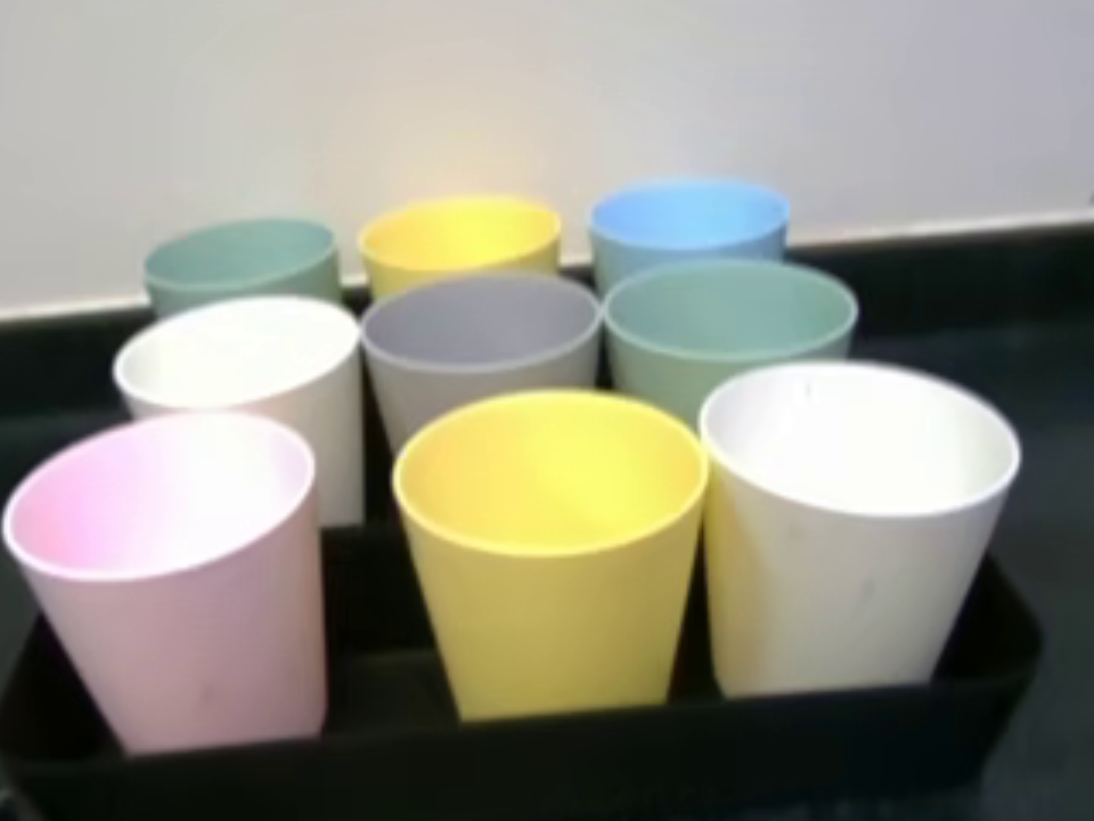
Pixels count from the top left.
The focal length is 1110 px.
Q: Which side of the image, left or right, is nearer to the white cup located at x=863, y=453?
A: Right
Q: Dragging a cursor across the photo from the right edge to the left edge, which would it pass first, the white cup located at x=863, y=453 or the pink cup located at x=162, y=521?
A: The white cup
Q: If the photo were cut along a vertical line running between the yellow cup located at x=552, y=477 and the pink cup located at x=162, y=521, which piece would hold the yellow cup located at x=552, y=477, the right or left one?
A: Right
